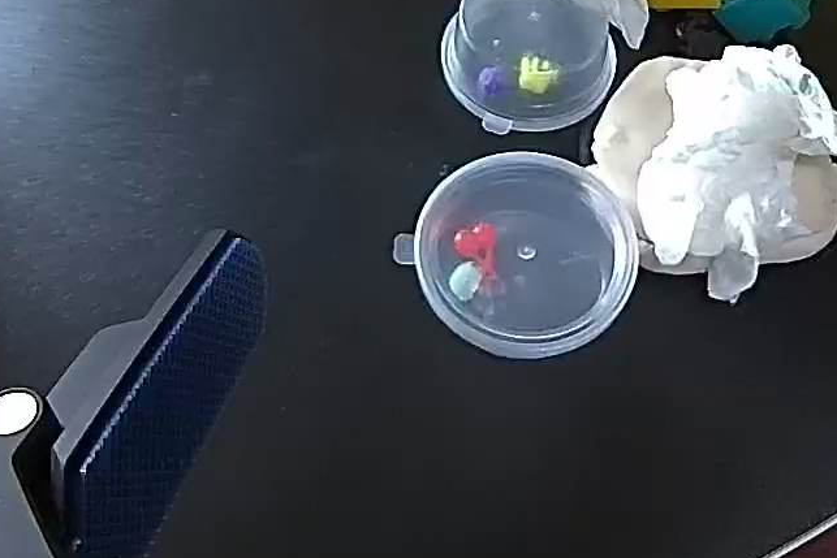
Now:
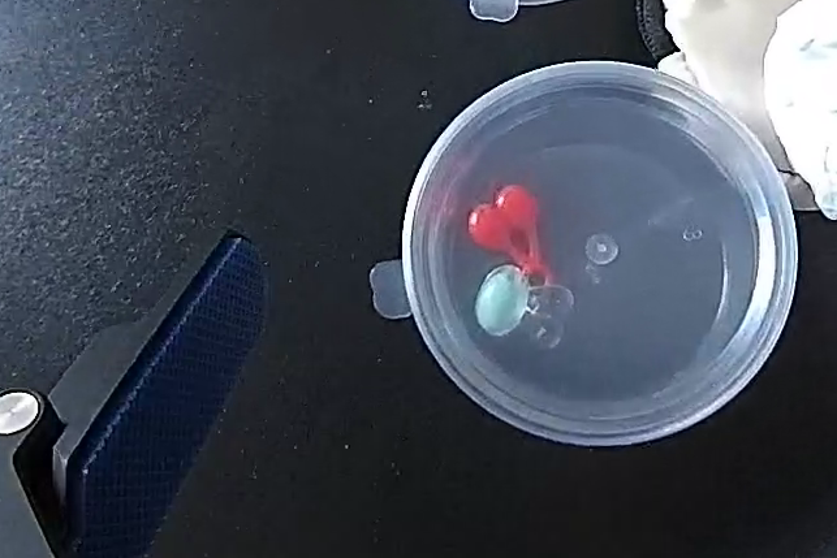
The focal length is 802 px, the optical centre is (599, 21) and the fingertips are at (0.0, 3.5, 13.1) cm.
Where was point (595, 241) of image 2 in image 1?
[526, 263]
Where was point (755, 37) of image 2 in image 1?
[640, 162]
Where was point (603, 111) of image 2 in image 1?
[544, 188]
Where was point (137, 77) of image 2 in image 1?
[240, 122]
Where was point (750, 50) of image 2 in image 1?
[635, 168]
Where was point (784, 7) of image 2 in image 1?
[656, 144]
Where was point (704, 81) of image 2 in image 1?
[607, 180]
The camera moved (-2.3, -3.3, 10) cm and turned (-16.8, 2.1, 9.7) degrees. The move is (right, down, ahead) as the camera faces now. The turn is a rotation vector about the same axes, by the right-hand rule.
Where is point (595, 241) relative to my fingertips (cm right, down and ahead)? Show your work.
In image 1: (526, 263)
Lens distortion: small
With the camera's turn undone = (526, 263) rotated by (16.8, -2.1, -9.7) degrees = (521, 33)
Shift in y = 33 - 241 = -208 px
Pixels from centre = 33 - 21 = 12 px
Depth = (focal length * move down - pixels from centre * move ahead) / shift = (802 * (-3.3) - 12 * 10) / (-208) = (-2646.6 - 120) / (-208) = -2766.6 / (-208) = 13.3 cm
Right of the camera = (x - centre x) * depth / focal length = (595 - 599) * 13.3 / 802 = -0.1 cm
Down from the camera = (y - centre y) * depth / focal length = (241 - 21) * 13.3 / 802 = 3.6 cm
Offset = (right, down, depth) - fingertips = (-0.1, 3.6, 13.3) - (0.0, 3.5, 13.1) = (-0.1, 0.1, 0.2) cm
Would closing now pinch that exact spot? yes
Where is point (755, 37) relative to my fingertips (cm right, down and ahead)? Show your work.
In image 1: (640, 162)
Lens distortion: small
With the camera's turn undone = (640, 162) rotated by (16.8, -2.1, -9.7) degrees = (613, -80)
Shift in x = 613 - 755 = -142 px
Pixels from centre = 613 - 599 = 14 px
Depth = (focal length * move right - pixels from centre * move ahead) / shift = (802 * (-2.3) - 14 * 10) / (-142) = (-1844.6 - 140) / (-142) = -1984.6 / (-142) = 14.0 cm
Right of the camera = (x - centre x) * depth / focal length = (755 - 599) * 14.0 / 802 = 2.7 cm
Down from the camera = (y - centre y) * depth / focal length = (37 - 21) * 14.0 / 802 = 0.3 cm
Offset = (right, down, depth) - fingertips = (2.7, 0.3, 14.0) - (0.0, 3.5, 13.1) = (2.7, -3.2, 0.9) cm
Would closing now pinch that exact spot? no
